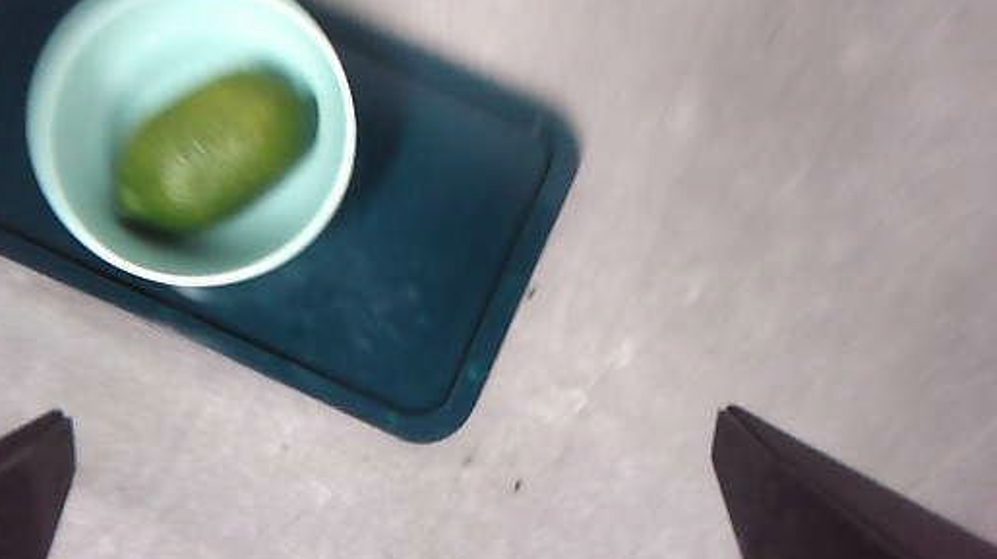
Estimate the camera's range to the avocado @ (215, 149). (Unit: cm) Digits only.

33.4

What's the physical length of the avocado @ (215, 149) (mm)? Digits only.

85

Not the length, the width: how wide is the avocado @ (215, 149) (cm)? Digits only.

4.8

